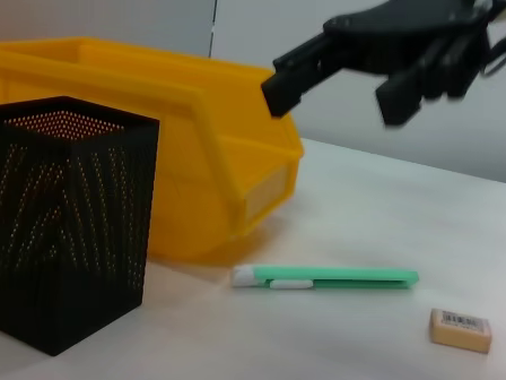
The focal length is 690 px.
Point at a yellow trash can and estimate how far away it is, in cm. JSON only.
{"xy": [179, 165], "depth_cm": 43.9}
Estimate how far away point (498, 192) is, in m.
0.713
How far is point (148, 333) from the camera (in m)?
0.372
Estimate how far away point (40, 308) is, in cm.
34.0
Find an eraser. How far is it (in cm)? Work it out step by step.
Position in the image: (461, 329)
Opposite edges: (457, 347), (464, 315)
Apparent size = √((464 − 457)² + (347 − 315)²) = 33 px
True size ≈ 1.9 cm
Distance from the camera = focal length × true size ÷ apparent size = 690 × 1.9 ÷ 33 = 39.7 cm
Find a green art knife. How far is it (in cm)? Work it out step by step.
Position in the image: (325, 276)
Opposite edges: (230, 277), (418, 277)
Apparent size = 418 − 230 = 188 px
True size ≈ 12.7 cm
Distance from the camera = focal length × true size ÷ apparent size = 690 × 12.7 ÷ 188 = 46.6 cm
